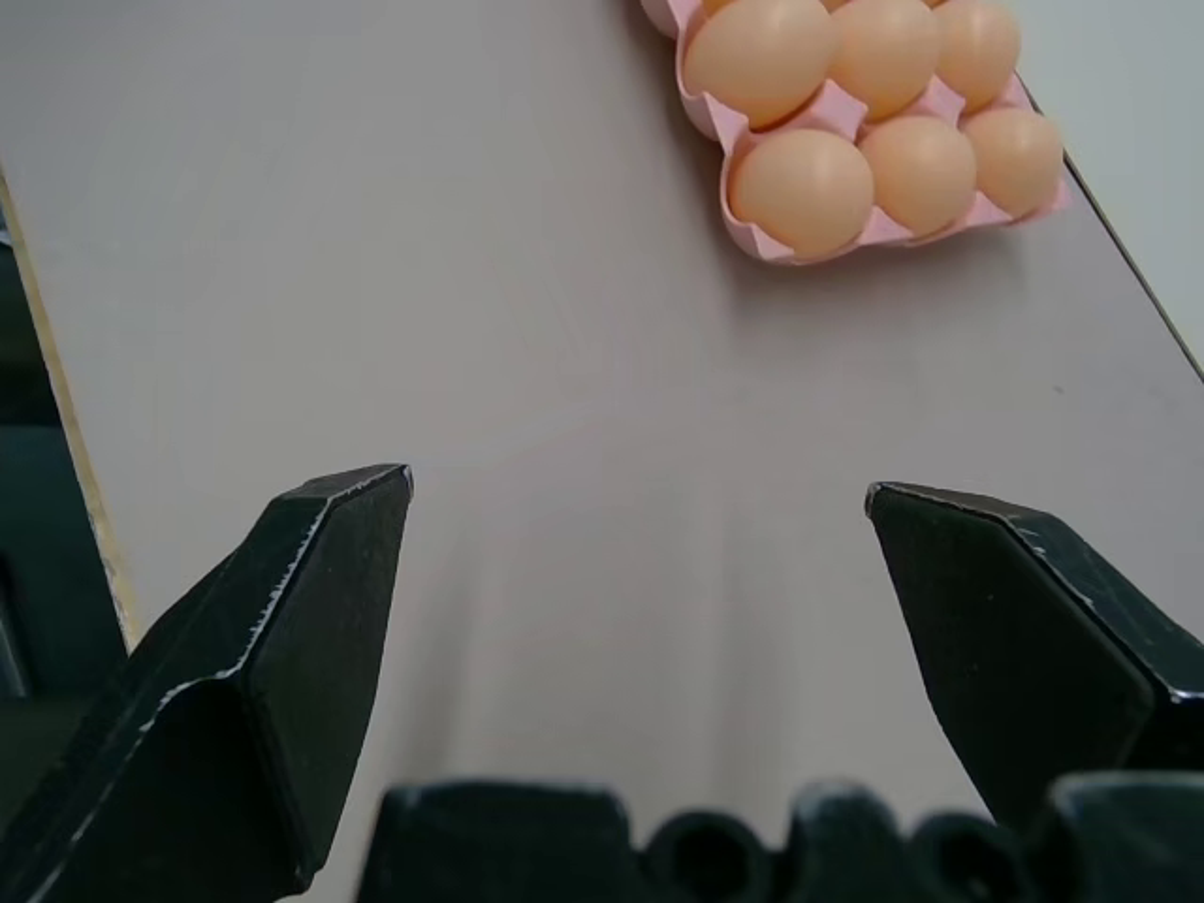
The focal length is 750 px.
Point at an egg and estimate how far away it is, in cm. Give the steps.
Position in the image: (804, 183)
Opposite edges: (750, 153), (863, 223)
Size in pixels = sqrt((863 - 750)^2 + (223 - 153)^2) = 133 px
Physical size ≈ 4.0 cm
Depth = focal length * physical size / size in pixels = 750 * 4.0 / 133 = 22.6 cm
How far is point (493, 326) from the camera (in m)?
0.211
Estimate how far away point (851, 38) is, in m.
0.239
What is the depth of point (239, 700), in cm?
5.6
